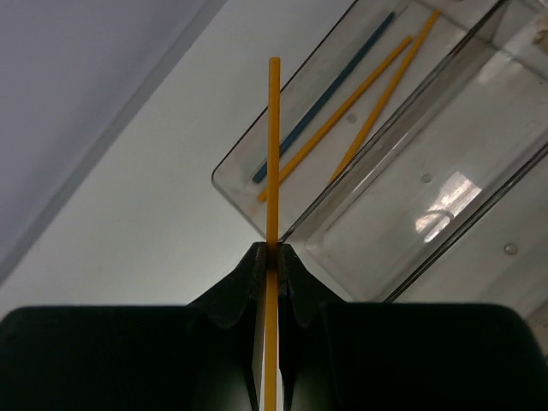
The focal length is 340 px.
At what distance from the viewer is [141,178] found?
364 millimetres

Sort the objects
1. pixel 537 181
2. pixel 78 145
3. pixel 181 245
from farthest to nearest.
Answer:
pixel 78 145, pixel 181 245, pixel 537 181

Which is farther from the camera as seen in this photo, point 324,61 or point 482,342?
point 324,61

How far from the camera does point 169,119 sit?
35.9cm

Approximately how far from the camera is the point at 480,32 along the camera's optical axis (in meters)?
0.251

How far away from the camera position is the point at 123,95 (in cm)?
39.3

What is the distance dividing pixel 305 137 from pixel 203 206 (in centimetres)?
12.1

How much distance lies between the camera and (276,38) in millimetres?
325

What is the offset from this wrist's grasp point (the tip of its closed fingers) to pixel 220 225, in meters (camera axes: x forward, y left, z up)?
(0.179, 0.049, 0.000)

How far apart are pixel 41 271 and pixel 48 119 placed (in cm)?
18.3

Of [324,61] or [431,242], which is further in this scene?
[324,61]

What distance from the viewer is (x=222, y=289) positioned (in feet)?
0.302

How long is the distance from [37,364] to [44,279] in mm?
451

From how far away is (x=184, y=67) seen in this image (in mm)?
358

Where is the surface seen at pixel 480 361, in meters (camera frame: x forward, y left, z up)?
(0.030, -0.019, -0.014)

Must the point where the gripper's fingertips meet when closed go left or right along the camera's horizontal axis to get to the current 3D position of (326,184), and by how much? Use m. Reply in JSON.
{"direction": "right", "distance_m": 0.048}

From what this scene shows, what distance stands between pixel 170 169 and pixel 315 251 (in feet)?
0.568

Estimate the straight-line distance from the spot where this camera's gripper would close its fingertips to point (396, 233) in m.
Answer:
0.159

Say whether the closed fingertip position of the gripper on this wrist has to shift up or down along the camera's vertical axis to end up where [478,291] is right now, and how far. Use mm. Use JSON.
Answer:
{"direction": "down", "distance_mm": 45}

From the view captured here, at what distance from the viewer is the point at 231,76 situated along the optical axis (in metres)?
0.338

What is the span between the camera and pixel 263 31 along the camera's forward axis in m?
0.330

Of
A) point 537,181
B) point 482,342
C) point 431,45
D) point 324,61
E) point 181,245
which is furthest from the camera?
point 181,245

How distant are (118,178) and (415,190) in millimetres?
306

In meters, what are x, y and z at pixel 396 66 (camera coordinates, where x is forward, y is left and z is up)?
(0.283, -0.106, 0.117)

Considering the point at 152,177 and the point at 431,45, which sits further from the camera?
the point at 152,177

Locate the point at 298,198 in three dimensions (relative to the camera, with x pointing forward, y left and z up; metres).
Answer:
(0.302, -0.024, 0.005)

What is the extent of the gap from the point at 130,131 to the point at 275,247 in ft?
1.001
